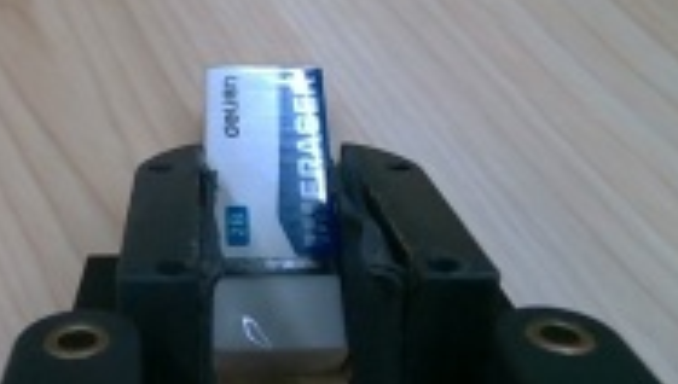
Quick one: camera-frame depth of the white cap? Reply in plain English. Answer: No white cap in view, so I can't say.
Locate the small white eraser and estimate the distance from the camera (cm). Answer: (270,157), 9.0 cm
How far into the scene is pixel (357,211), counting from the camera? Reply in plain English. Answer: Looks like 8.4 cm.
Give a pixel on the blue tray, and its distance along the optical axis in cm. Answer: I don't see any blue tray in this image.
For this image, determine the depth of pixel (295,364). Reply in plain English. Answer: Depth: 8.5 cm.
